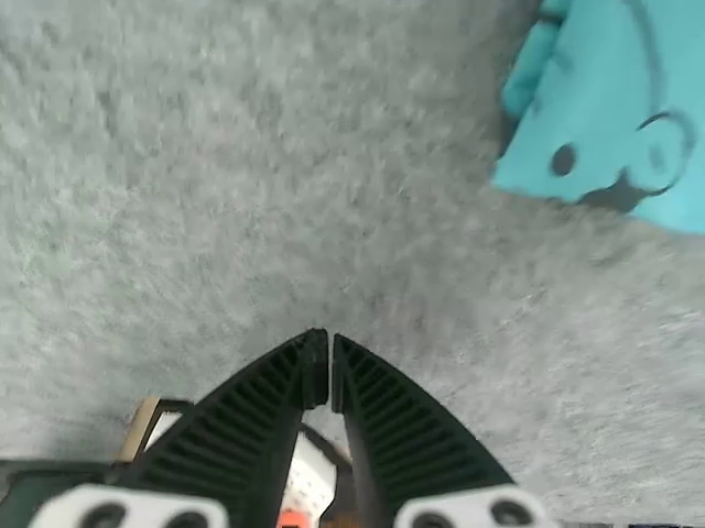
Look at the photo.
Depth to the turquoise shirt @ (610, 105), please. (Unit: metres)
0.156 m.
Depth to point (552, 270), please. (Unit: metres)
0.207 m.
Depth to point (308, 273), please. (Unit: metres)
0.215 m.
